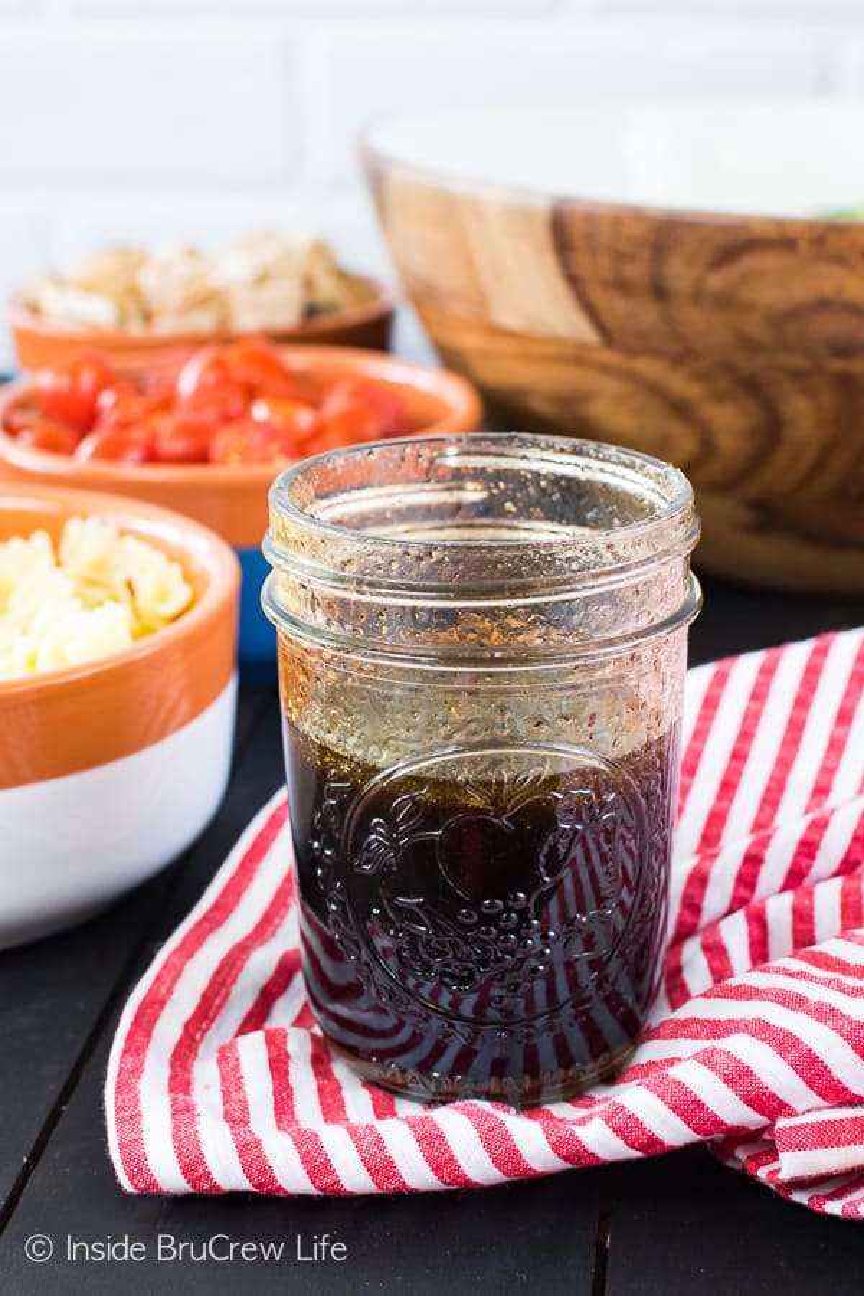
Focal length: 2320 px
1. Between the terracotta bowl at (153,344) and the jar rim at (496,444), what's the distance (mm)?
303 mm
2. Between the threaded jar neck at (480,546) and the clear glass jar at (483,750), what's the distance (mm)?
33 mm
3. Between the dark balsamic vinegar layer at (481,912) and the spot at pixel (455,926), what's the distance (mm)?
5 mm
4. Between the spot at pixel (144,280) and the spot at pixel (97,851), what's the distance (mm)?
352 mm
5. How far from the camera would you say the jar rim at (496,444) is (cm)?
41.9 cm
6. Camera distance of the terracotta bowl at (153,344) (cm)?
70.2 cm
